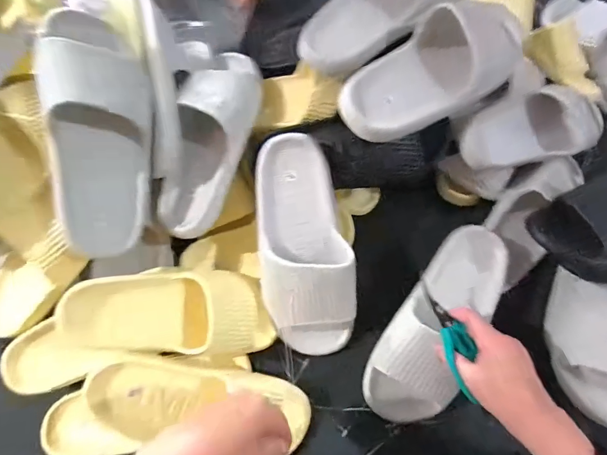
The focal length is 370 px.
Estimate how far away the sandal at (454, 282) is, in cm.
46.6
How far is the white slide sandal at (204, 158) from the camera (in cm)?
50.8
